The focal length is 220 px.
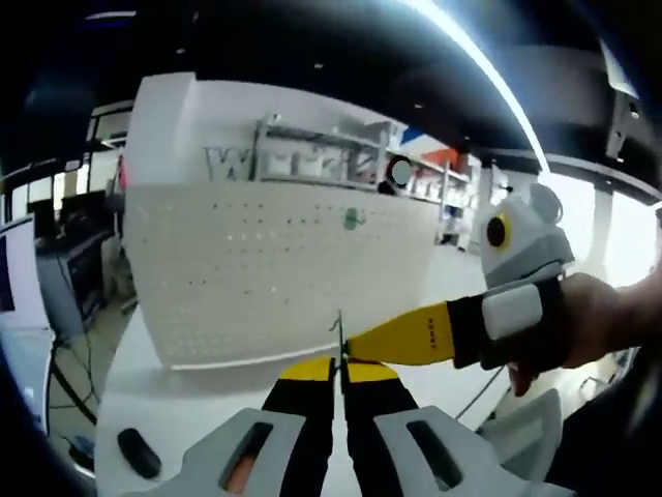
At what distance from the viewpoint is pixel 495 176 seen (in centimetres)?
164.1

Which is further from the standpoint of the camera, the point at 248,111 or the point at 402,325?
the point at 248,111

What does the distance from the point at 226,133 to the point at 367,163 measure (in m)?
2.103

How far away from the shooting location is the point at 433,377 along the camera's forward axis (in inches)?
16.23

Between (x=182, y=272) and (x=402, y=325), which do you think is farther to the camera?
(x=182, y=272)

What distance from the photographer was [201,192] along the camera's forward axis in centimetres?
29.0

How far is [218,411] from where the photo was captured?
27.7 cm

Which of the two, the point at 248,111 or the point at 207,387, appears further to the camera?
the point at 248,111

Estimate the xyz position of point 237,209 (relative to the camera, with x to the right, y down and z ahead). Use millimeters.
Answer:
(-156, -70, 327)

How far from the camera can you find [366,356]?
9.1 centimetres

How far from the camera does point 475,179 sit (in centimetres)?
402.1

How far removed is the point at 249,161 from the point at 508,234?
287.5 centimetres

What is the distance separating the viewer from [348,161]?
121.39 inches

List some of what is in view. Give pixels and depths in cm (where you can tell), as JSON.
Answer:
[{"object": "white perforated mounting board", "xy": [269, 274], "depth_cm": 38.7}, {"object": "thin green wire hook", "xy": [340, 331]}]

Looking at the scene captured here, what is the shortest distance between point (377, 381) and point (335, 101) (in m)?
3.457

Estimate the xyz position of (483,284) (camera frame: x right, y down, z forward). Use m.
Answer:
(0.835, 0.175, 1.017)

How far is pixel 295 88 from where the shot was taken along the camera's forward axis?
2387 millimetres

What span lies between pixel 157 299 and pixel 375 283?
47.3cm
